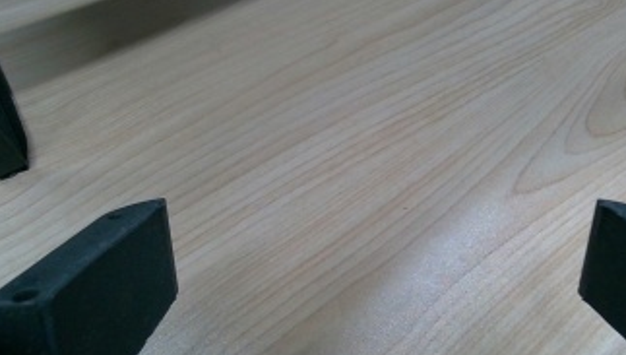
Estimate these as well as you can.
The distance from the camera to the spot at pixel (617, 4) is 245mm.
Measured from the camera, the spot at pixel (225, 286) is 140mm away.
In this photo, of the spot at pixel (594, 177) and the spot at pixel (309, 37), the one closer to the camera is the spot at pixel (594, 177).
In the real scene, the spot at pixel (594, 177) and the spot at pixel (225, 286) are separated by 142mm, point to point.
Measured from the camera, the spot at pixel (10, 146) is 179mm away.
